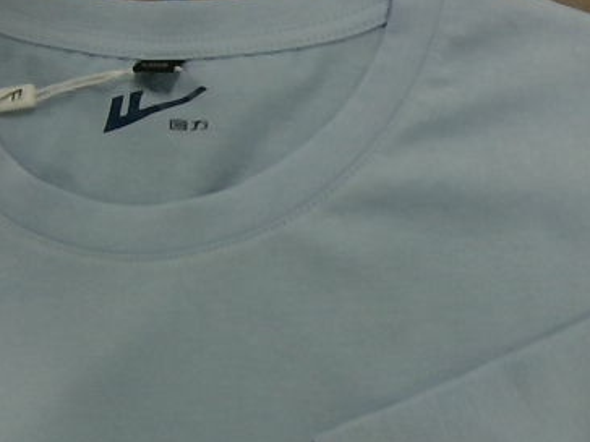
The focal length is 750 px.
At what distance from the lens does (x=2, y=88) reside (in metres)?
0.261

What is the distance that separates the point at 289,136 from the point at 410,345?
0.079 m

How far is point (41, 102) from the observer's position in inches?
10.21

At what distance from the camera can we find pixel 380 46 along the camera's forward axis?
0.842 ft

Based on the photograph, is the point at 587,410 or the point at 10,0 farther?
the point at 10,0

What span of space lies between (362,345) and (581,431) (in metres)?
0.069

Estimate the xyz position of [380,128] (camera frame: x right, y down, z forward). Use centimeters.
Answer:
(2.9, -3.1, 25.1)

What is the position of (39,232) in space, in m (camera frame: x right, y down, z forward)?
(-0.085, 0.004, 0.249)

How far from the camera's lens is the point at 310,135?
0.828 feet

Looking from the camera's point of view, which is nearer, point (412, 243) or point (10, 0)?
point (412, 243)

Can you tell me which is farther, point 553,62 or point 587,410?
point 553,62

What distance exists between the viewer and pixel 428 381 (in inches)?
9.11

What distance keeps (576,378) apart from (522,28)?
0.117 meters

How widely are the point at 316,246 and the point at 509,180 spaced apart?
0.066 m

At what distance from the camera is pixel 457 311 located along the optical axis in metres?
0.236

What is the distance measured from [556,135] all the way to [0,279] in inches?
7.43

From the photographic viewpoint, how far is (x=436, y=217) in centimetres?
24.3

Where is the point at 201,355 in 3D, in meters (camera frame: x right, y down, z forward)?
(-0.029, 0.042, 0.237)

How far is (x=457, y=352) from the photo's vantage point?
0.233 meters

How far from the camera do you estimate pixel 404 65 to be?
10.03 inches

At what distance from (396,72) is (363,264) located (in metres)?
0.067
